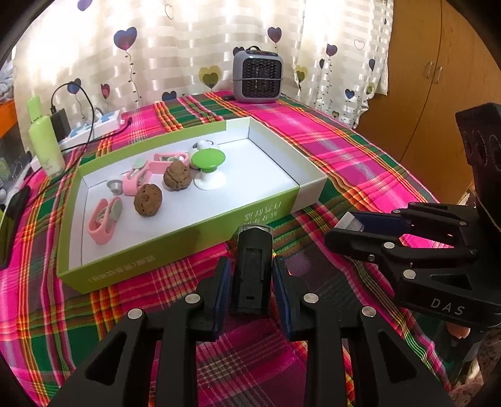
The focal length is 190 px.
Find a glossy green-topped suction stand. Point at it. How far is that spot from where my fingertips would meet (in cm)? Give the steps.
Where the fingertips would meet: pixel (250, 263), depth: about 13.1 cm
Glossy green-topped suction stand: pixel (211, 178), depth: about 19.1 cm
Forward = object depth - fingertip depth = 19.1 - 13.1 = 6.0 cm
Right of the fingertips: about -4.0 cm
Down from the fingertips: about -6.9 cm
Total distance = sqrt(forward^2 + right^2 + down^2) = sqrt(6.0^2 + (-4.0)^2 + (-6.9)^2) = 10.0 cm
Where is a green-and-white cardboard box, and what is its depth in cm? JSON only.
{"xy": [272, 181], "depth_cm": 20.8}
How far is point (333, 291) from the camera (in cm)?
13.1
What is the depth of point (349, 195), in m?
0.20
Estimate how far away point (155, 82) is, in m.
0.38
